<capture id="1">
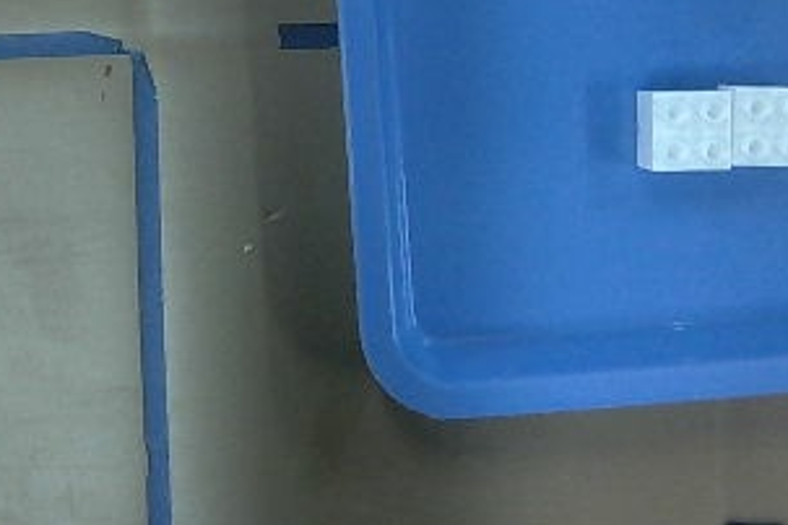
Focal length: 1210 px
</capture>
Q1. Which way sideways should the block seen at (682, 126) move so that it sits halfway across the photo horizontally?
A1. left

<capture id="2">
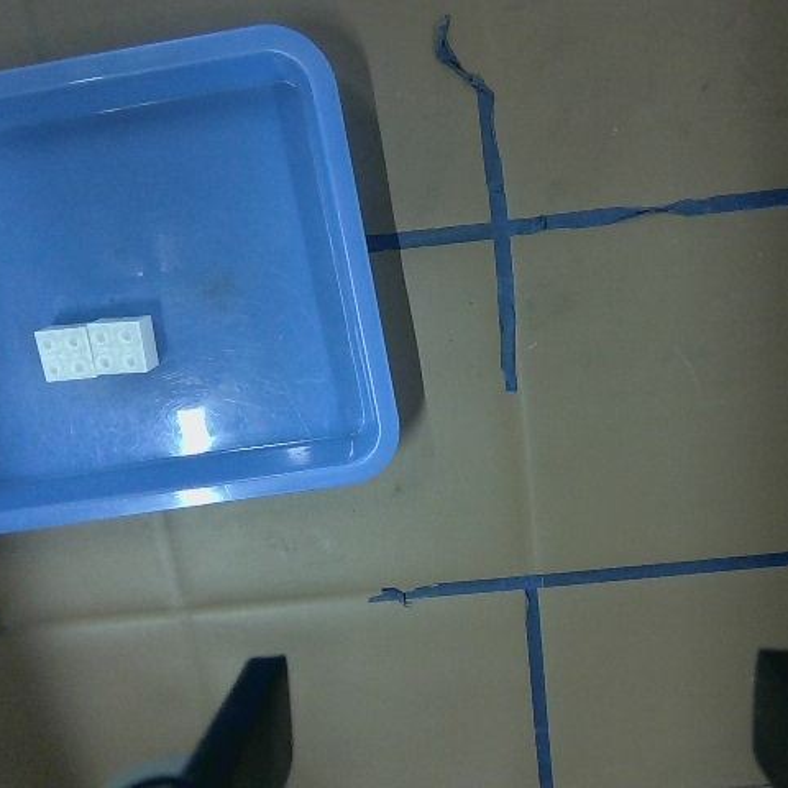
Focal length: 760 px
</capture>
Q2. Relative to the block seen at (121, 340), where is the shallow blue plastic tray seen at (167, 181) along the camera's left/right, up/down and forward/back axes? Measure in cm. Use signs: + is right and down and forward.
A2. (3.2, -9.4, -0.7)

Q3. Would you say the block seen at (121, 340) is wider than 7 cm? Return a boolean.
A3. False

